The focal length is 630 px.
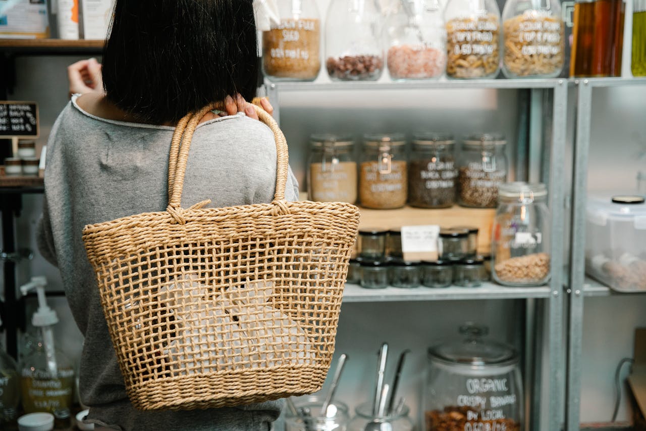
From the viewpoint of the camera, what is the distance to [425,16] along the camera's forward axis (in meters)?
1.48

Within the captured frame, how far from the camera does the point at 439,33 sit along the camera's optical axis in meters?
1.48

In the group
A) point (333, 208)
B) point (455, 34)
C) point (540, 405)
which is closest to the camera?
point (333, 208)

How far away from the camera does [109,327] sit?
0.75m

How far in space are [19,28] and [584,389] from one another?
1.86 meters

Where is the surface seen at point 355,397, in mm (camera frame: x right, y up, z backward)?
(98, -549, -1901)

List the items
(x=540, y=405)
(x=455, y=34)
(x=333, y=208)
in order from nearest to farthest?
(x=333, y=208) → (x=455, y=34) → (x=540, y=405)

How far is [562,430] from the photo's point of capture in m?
1.83

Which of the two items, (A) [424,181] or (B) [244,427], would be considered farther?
(A) [424,181]

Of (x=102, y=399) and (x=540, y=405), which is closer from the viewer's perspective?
(x=102, y=399)

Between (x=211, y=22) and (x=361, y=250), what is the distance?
0.93 meters

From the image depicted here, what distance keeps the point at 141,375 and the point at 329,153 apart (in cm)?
97

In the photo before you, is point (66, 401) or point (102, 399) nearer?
point (102, 399)

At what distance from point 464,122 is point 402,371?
0.77m

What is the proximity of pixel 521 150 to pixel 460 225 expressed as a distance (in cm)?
36

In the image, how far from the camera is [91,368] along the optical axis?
2.92ft

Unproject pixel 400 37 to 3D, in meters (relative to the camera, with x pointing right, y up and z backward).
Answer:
(0.19, 0.43, -1.52)

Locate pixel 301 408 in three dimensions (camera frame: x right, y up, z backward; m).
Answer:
(-0.06, -0.51, -1.67)

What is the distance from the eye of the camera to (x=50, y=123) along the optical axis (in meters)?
1.74

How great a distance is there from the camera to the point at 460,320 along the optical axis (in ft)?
6.29

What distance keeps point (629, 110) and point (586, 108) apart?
1.45ft

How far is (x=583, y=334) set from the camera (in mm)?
1906

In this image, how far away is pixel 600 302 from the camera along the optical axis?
1.90 metres
